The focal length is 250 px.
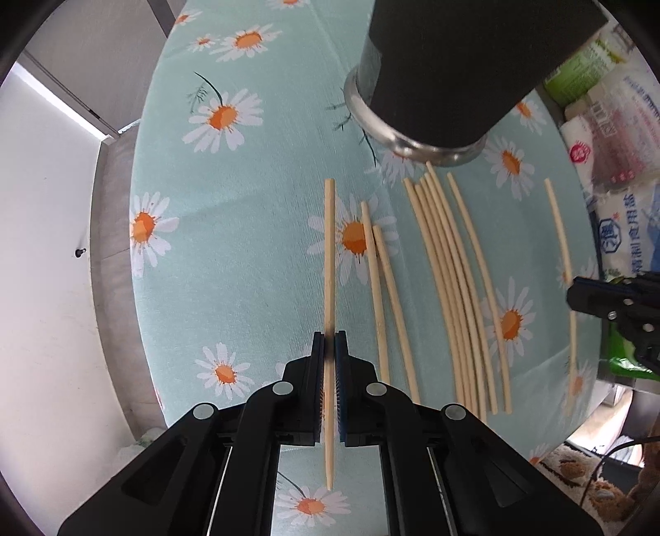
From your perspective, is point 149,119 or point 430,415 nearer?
point 430,415

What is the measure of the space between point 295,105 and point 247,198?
0.08 metres

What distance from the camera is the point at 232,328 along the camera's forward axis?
144mm

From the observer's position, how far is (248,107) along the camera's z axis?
151 mm

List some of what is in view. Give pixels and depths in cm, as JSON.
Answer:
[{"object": "chopsticks", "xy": [451, 289], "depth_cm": 15.2}, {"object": "holder", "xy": [433, 83], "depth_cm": 9.4}, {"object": "tabletop", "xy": [248, 206], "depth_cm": 14.8}]

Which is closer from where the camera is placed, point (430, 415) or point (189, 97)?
point (430, 415)

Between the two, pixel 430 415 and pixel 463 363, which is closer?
pixel 430 415

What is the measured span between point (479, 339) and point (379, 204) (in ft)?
0.38

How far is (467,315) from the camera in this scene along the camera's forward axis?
0.498 ft

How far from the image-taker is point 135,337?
873 millimetres

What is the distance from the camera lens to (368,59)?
0.11m

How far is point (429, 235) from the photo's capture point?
0.15 metres

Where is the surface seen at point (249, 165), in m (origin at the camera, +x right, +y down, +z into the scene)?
(-0.054, -0.072, 0.149)

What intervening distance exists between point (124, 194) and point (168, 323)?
1426 mm

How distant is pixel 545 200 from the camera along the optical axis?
164mm

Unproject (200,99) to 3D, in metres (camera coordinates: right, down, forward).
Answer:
(-0.106, -0.144, 0.149)

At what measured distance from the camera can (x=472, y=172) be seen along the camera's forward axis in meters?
0.16

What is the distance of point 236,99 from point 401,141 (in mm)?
128
